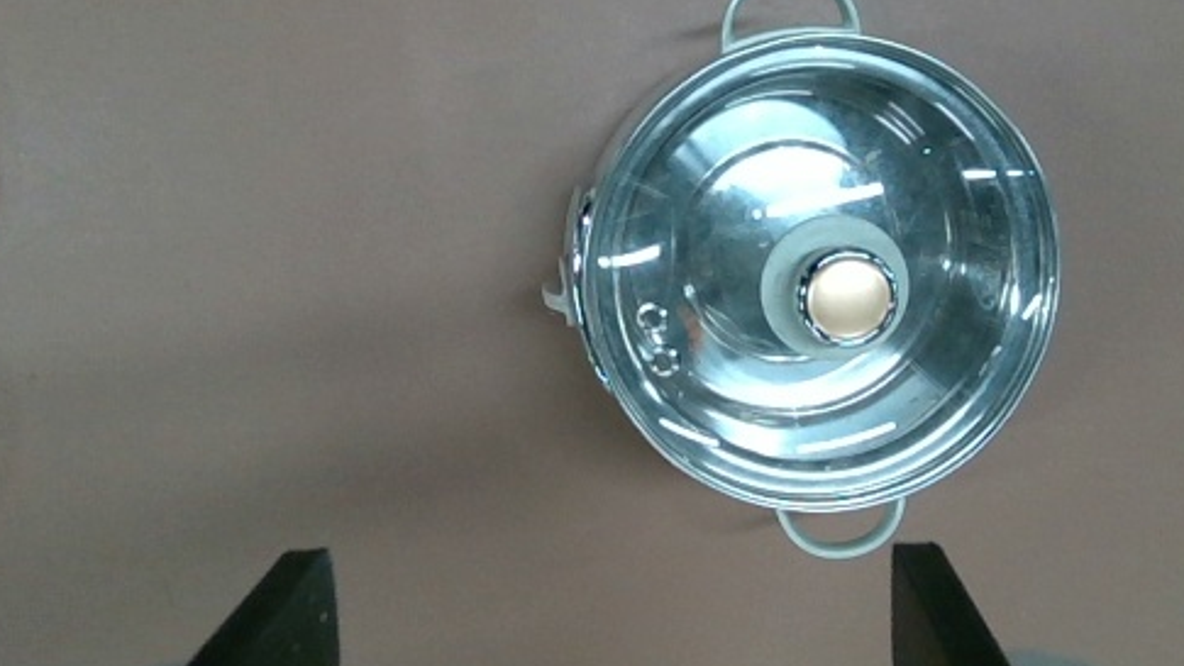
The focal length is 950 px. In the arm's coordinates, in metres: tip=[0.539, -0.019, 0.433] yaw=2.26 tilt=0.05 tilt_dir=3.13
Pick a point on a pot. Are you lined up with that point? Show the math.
Pot: pixel (809, 269)
Going straight down, the gripper lands at: (629, 282)
Offset right in the picture: about 0.081 m
Offset up in the picture: about 0.017 m
Picture right, in the arm's axes = (cos(yaw), sin(yaw)) = (cos(2.26), sin(2.26)) = (-0.636, 0.772)
Picture up, in the arm's axes = (-sin(yaw), cos(yaw)) = (-0.772, -0.636)
Move = offset right * picture right + offset up * picture up = 0.081 * (-0.636, 0.772) + 0.017 * (-0.772, -0.636) = (-0.065, 0.052) m
Goal = tip + move = (0.539, -0.019) + (-0.065, 0.052) = (0.474, 0.033) m
Distance to move = sqrt((-0.065)^2 + 0.052^2) = 0.083 m
Lined up (within 0.02 m)? 0.083 >= 0.02, so no
